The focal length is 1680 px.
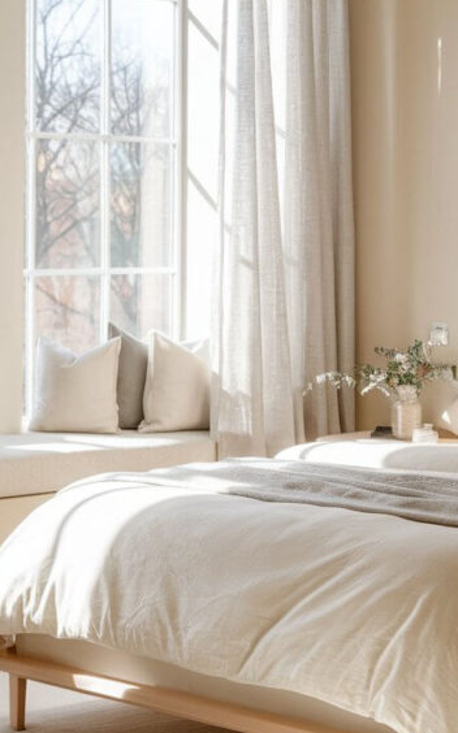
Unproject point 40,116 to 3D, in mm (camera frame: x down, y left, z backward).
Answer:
(-1028, 772, -6909)

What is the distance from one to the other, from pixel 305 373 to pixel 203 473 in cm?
236

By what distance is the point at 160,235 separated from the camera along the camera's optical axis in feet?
24.0

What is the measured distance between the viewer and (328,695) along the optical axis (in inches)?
146

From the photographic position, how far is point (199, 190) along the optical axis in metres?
7.29

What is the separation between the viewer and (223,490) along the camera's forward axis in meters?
4.54

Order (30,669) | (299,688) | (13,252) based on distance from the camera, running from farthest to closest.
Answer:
(13,252), (30,669), (299,688)

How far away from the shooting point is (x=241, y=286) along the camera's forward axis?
6.92 meters

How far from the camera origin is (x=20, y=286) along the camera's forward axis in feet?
21.6

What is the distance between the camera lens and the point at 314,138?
7078 millimetres

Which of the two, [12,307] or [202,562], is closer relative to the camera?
[202,562]

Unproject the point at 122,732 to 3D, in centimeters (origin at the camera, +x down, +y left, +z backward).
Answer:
(99, 29, -457)

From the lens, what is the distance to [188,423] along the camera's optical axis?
22.7 feet

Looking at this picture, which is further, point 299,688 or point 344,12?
point 344,12

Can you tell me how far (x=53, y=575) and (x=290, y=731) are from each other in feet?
2.76

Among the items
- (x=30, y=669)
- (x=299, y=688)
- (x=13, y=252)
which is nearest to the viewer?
(x=299, y=688)

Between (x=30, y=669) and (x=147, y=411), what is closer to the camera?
(x=30, y=669)

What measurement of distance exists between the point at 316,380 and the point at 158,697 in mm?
2991

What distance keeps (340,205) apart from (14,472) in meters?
1.98

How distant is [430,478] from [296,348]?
2.55 m

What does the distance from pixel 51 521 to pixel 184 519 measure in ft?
1.46

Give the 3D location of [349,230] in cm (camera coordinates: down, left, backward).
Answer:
(-58, -52, -720)

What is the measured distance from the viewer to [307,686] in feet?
12.3
